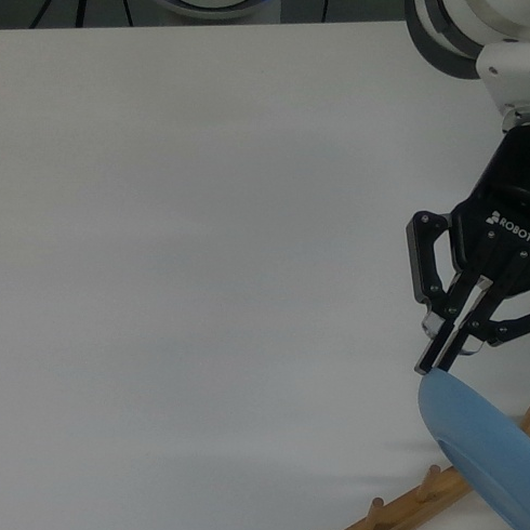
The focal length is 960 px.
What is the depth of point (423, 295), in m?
0.655
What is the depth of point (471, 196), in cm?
65.7
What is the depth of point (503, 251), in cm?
65.0
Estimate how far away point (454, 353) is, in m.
0.639
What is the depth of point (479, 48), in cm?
71.1
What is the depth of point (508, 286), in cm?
64.1
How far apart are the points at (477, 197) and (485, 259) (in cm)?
4.6
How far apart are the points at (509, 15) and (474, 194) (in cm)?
12.3
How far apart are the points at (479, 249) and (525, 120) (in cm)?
9.9
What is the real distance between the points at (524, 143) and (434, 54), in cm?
14.6
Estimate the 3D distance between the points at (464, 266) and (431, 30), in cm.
20.9
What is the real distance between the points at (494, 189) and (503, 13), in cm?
12.2
